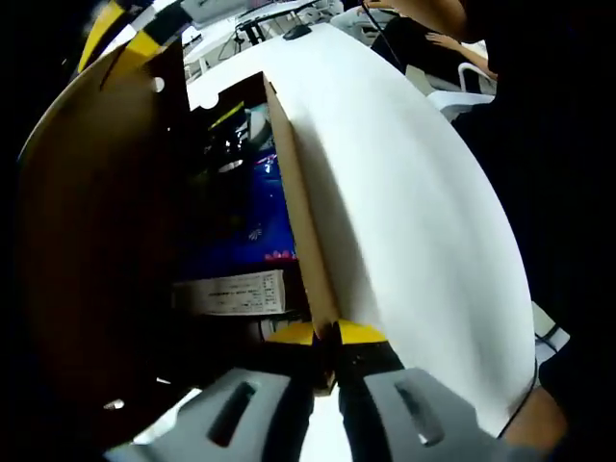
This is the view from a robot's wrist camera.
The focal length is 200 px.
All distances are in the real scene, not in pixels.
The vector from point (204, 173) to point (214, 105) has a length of 105mm.
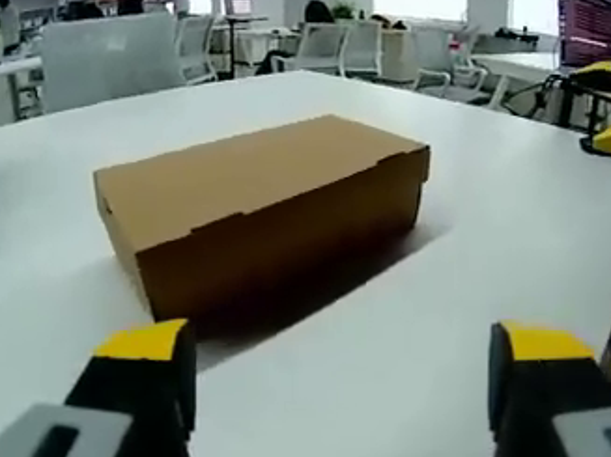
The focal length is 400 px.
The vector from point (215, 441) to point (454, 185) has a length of 448mm.
